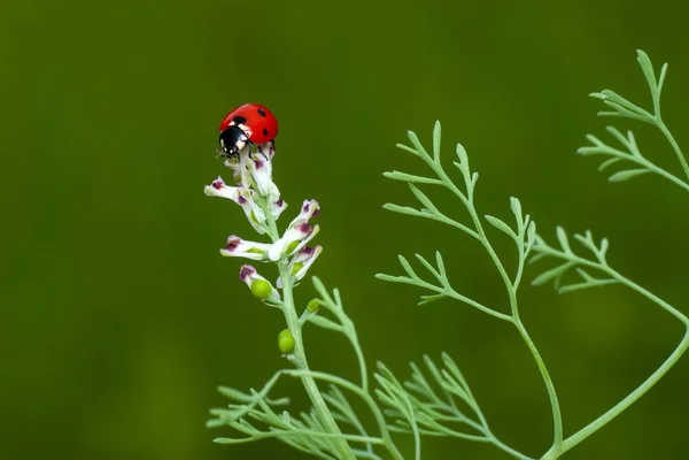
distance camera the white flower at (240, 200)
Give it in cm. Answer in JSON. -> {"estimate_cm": 13.9}
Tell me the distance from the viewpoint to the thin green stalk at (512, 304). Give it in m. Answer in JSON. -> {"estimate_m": 0.148}
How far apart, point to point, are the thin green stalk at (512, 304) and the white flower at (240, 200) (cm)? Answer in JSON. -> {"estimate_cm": 3.2}
